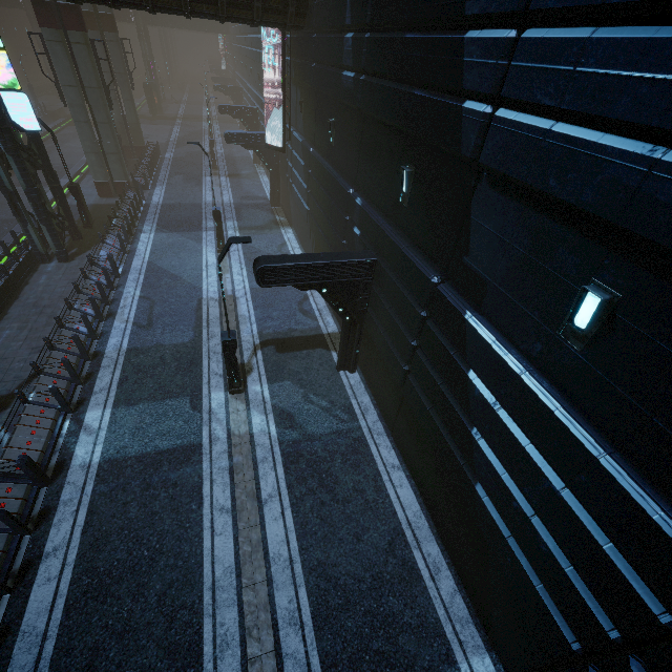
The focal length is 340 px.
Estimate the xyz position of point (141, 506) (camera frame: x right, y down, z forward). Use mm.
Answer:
(-5118, 4483, 8828)

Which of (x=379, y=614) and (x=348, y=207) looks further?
(x=348, y=207)

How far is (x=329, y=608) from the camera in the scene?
24.8 ft

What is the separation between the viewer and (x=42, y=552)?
787 cm

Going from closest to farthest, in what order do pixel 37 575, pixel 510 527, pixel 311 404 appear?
pixel 510 527 → pixel 37 575 → pixel 311 404

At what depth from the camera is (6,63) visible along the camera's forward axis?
12.5 meters

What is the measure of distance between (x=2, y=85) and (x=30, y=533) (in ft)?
52.6

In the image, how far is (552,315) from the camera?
196 inches

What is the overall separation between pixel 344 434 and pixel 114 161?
24649mm

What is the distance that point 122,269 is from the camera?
17.4 metres

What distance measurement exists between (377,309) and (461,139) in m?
5.33

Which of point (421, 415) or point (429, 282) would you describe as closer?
point (429, 282)

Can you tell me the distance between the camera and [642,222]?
11.8 ft

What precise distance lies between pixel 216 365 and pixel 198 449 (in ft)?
11.7

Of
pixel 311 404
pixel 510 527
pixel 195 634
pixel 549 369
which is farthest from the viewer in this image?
pixel 311 404

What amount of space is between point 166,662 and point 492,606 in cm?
676

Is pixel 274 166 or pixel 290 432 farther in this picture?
pixel 274 166

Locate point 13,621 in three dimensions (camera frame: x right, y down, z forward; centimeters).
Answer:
(-667, 589, 694)

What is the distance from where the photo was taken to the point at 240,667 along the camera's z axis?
6.75 meters

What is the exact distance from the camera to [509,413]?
592cm

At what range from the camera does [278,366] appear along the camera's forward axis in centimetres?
1312

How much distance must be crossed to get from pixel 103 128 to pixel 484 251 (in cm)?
2640

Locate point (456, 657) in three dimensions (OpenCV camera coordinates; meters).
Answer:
(2.55, 6.83, 7.13)
